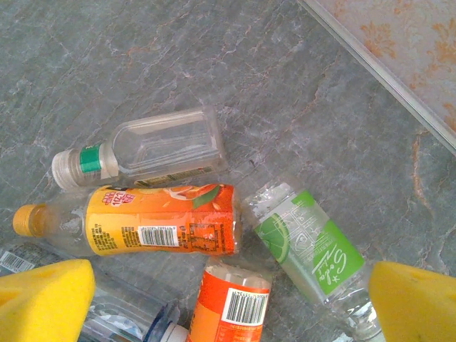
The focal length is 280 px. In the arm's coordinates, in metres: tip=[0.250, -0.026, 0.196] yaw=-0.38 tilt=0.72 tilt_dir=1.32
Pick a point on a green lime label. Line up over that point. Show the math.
Green lime label: pixel (306, 249)
Where the gripper would land: (252, 254)
Error right in the picture: about 0.044 m
Error up in the picture: about 0.006 m
Picture right, in the arm's axes = (cos(yaw), sin(yaw)) = (cos(-0.38), sin(-0.38)) = (0.929, -0.371)
Picture up, in the arm's axes = (-sin(yaw), cos(yaw)) = (0.371, 0.929)
Move = error right * picture right + error up * picture up = 0.044 * (0.929, -0.371) + 0.006 * (0.371, 0.929) = (0.043, -0.011) m
New position = tip + move = (0.250, -0.026) + (0.043, -0.011) = (0.293, -0.037) m
Length of the move = sqrt(0.043^2 + (-0.011)^2) = 0.044 m
Lined up before moving (within 0.02 m)? 0.044 >= 0.02, so no
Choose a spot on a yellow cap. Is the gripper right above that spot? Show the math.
Yellow cap: pixel (26, 220)
Where the gripper would land: (252, 254)
Error right in the picture: about -0.201 m
Error up in the picture: about 0.031 m
Picture right, in the arm's axes = (cos(yaw), sin(yaw)) = (cos(-0.38), sin(-0.38)) = (0.929, -0.371)
Picture up, in the arm's axes = (-sin(yaw), cos(yaw)) = (0.371, 0.929)
Move = error right * picture right + error up * picture up = -0.201 * (0.929, -0.371) + 0.031 * (0.371, 0.929) = (-0.175, 0.103) m
New position = tip + move = (0.250, -0.026) + (-0.175, 0.103) = (0.075, 0.077) m
Length of the move = sqrt((-0.175)^2 + 0.103^2) = 0.203 m
Lined up (within 0.02 m)? 0.203 >= 0.02, so no
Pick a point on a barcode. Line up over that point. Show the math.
Barcode: pixel (231, 303)
Where the gripper would land: (252, 254)
Error right in the picture: about -0.013 m
Error up in the picture: about -0.032 m
Picture right, in the arm's axes = (cos(yaw), sin(yaw)) = (cos(-0.38), sin(-0.38)) = (0.929, -0.371)
Picture up, in the arm's axes = (-sin(yaw), cos(yaw)) = (0.371, 0.929)
Move = error right * picture right + error up * picture up = -0.013 * (0.929, -0.371) + (-0.032) * (0.371, 0.929) = (-0.024, -0.025) m
New position = tip + move = (0.250, -0.026) + (-0.024, -0.025) = (0.226, -0.051) m
Length of the move = sqrt((-0.024)^2 + (-0.025)^2) = 0.035 m
Lined up before moving (within 0.02 m)? 0.035 >= 0.02, so no
